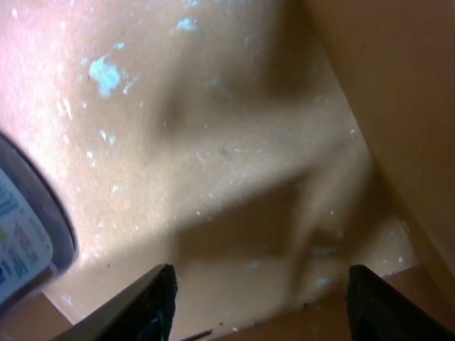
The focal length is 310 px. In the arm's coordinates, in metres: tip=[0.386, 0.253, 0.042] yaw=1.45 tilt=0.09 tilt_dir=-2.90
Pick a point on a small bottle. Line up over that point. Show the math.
Small bottle: at (15, 238)
Spot straight below the gripper: (259, 210)
Gap right in the picture: about -0.098 m
Gap up in the picture: about -0.004 m
Picture right, in the arm's axes = (cos(yaw), sin(yaw)) = (cos(1.45), sin(1.45)) = (0.121, 0.993)
Picture up, in the arm's axes = (-sin(yaw), cos(yaw)) = (-0.993, 0.121)
Move = gap right * picture right + gap up * picture up = -0.098 * (0.121, 0.993) + (-0.004) * (-0.993, 0.121) = (-0.008, -0.098) m
New position = tip + move = (0.386, 0.253) + (-0.008, -0.098) = (0.378, 0.155) m
Distance to move = sqrt((-0.008)^2 + (-0.098)^2) = 0.098 m
Lined up already (within 0.02 m)? 0.098 >= 0.02, so no
